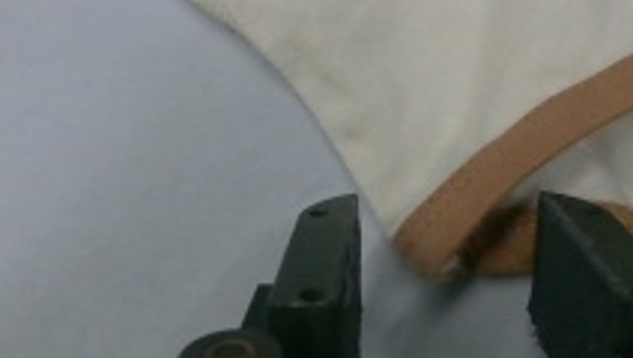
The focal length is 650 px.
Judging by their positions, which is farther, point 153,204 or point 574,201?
point 153,204

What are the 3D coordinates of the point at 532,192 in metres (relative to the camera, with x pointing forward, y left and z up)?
(0.114, -0.040, -0.002)

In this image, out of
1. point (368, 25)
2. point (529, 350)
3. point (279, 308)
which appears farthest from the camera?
point (368, 25)

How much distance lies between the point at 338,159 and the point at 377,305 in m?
0.028

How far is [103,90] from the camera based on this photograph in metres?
0.139

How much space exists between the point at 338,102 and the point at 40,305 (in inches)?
2.71

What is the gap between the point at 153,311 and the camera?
0.124 m

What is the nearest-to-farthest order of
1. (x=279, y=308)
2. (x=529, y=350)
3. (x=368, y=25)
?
1. (x=279, y=308)
2. (x=529, y=350)
3. (x=368, y=25)

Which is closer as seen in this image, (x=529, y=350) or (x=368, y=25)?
(x=529, y=350)

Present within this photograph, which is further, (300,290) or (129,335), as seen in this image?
(129,335)

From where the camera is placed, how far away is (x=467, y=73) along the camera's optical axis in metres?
0.119

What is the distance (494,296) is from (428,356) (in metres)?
0.015

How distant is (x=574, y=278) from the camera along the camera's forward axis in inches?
3.03

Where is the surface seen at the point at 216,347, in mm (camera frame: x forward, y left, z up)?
(72, 11, -18)

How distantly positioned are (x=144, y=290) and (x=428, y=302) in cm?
5.3

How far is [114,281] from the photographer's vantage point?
0.127m

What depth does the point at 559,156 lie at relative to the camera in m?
0.114

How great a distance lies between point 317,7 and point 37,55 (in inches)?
2.39

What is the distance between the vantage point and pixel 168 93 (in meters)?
0.135

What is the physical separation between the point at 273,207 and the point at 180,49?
3.9 centimetres

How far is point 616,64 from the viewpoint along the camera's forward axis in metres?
0.112

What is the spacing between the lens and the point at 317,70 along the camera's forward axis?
0.417 feet

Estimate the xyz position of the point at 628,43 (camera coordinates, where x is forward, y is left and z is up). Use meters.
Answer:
(0.112, -0.057, 0.025)
